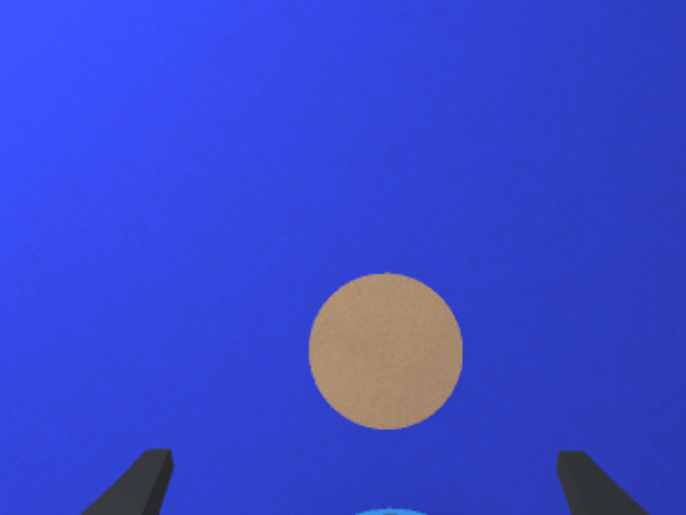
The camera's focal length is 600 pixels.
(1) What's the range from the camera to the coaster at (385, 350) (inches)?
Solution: 15.9
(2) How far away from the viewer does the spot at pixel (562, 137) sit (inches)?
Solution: 16.7
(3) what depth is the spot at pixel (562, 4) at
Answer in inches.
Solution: 17.4
